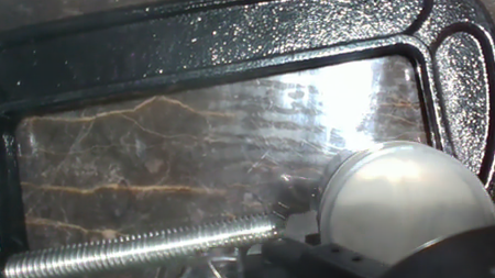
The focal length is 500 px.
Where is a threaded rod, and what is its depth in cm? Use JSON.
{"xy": [51, 265], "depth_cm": 24.4}
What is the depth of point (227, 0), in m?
0.26
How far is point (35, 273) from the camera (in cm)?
24.3
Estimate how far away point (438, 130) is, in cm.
25.3
